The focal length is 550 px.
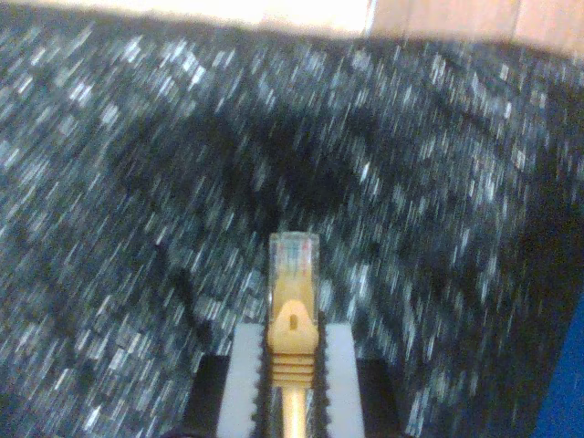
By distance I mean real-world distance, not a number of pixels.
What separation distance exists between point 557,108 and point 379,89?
0.178ft

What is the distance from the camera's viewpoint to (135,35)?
14.4 centimetres

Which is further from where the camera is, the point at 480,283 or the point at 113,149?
the point at 480,283

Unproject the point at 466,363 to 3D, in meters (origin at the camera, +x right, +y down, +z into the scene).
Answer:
(0.058, 0.051, 0.193)

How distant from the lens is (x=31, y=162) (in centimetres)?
15.1

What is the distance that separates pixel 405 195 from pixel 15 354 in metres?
0.13

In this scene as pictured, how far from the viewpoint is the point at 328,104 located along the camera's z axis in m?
0.15

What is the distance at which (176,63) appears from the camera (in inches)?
5.79

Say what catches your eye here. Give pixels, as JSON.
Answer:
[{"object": "cable", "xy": [292, 320]}]

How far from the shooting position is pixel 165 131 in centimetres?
15.2

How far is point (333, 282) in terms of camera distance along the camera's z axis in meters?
0.17

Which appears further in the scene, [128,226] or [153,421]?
[153,421]

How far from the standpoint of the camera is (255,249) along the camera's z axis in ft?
0.55

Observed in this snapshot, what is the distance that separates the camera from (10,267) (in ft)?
0.53

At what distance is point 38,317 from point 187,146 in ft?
0.23

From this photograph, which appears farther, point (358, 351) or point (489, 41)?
point (358, 351)

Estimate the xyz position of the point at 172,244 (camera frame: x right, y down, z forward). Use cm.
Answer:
(-3.7, 0.8, 16.3)

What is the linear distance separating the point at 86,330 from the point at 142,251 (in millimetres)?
32
